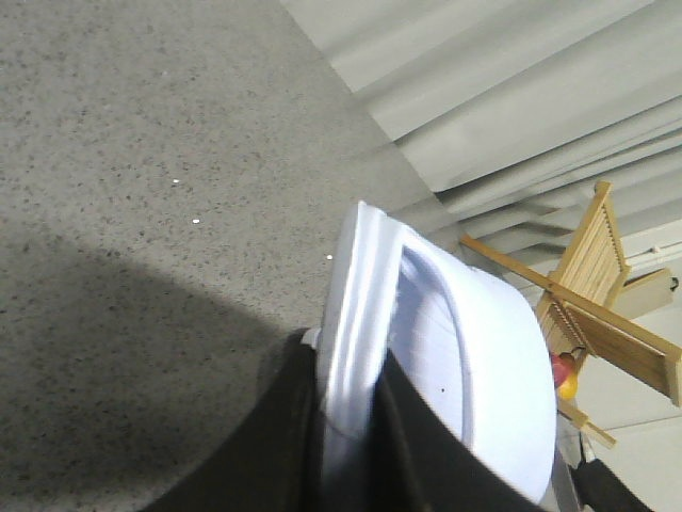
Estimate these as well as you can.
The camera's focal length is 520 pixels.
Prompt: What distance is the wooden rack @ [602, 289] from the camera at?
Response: 115 cm

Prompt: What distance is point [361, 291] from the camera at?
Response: 11 cm

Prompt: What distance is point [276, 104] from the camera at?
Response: 49 cm

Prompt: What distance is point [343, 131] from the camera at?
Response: 63 cm

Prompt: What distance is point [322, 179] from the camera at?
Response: 53 cm

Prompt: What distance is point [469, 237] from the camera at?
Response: 102 cm

